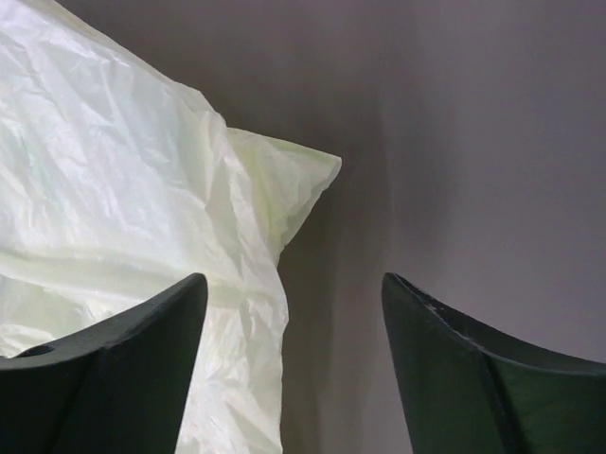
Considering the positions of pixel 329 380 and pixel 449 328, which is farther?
pixel 329 380

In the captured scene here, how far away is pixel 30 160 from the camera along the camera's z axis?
21.8 centimetres

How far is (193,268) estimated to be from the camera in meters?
0.197

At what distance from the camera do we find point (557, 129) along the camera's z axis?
168 mm

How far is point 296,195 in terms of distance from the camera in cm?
17.8

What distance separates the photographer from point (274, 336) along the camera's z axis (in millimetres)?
184

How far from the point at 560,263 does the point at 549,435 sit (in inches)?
5.96

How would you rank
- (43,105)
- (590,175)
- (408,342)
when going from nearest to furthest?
(408,342) < (590,175) < (43,105)

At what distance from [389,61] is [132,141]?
14.0 cm

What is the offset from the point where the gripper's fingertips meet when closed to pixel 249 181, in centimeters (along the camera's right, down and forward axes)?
(-2.1, -4.3, 2.4)

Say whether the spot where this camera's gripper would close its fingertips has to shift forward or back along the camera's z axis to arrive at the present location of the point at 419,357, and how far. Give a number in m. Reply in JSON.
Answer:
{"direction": "back", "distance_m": 0.044}

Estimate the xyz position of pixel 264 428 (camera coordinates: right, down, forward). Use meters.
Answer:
(-0.019, 0.101, 0.187)

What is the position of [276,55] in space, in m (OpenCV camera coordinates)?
(-0.015, -0.099, 0.210)

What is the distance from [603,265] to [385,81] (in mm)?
136

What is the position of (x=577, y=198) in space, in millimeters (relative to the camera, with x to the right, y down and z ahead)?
(127, -15, 170)

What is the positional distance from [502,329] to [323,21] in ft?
0.619

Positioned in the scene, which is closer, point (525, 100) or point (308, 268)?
point (525, 100)

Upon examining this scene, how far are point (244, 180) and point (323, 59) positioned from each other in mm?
84

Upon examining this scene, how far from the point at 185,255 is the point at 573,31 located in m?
0.210

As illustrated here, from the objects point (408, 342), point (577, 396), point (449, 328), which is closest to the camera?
point (577, 396)

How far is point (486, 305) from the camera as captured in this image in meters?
0.193

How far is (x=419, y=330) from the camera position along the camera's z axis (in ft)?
0.346

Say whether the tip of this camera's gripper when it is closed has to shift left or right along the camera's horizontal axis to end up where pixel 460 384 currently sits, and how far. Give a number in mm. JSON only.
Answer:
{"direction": "right", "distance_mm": 37}

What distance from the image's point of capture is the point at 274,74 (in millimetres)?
212

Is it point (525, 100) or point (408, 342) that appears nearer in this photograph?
point (408, 342)

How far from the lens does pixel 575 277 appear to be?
17.6 cm

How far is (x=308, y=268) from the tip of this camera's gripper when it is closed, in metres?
0.078
